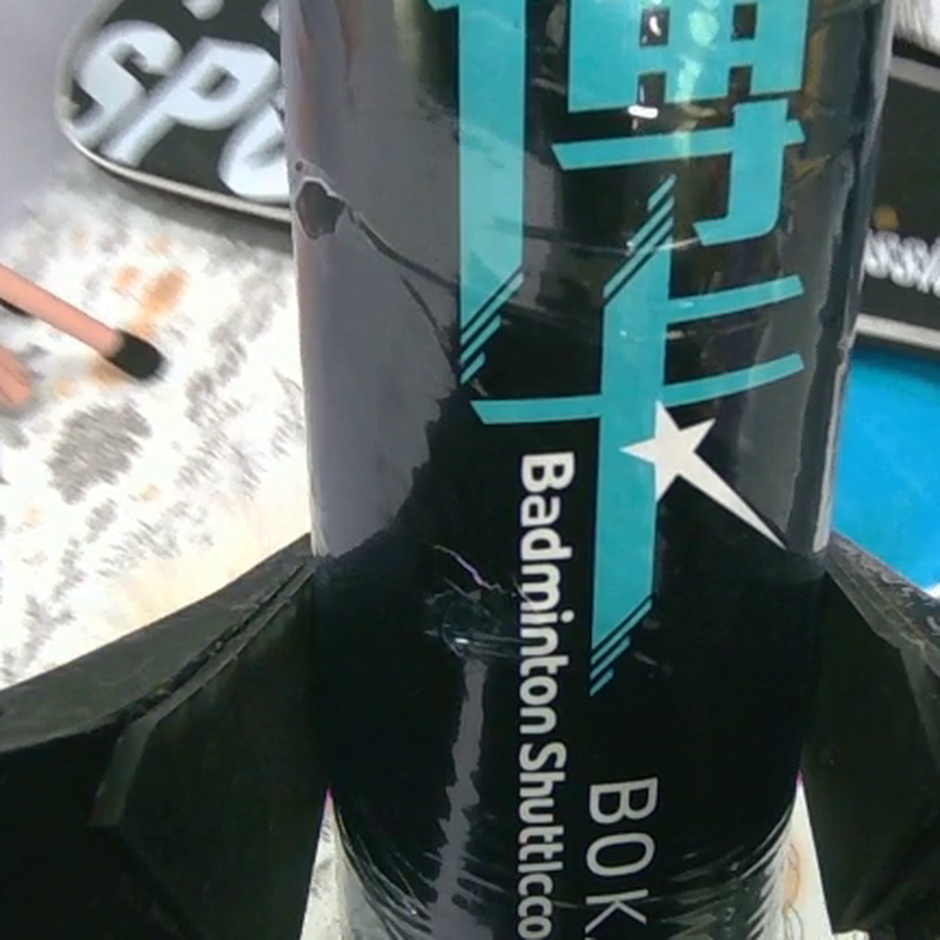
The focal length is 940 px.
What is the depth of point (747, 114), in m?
0.080
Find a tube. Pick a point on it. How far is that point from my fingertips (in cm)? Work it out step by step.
Where the fingertips would meet: pixel (582, 546), depth ≈ 14.9 cm
Tube: pixel (588, 68), depth ≈ 7.5 cm
Forward = object depth - fingertip depth = 7.5 - 14.9 = -7.4 cm
Right of the fingertips ≈ 0.2 cm
Down from the fingertips ≈ -4.8 cm
Total distance = sqrt(forward^2 + right^2 + down^2) = sqrt((-7.4)^2 + 0.2^2 + (-4.8)^2) = 8.8 cm
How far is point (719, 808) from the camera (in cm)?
10.3
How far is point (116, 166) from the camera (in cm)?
53.6
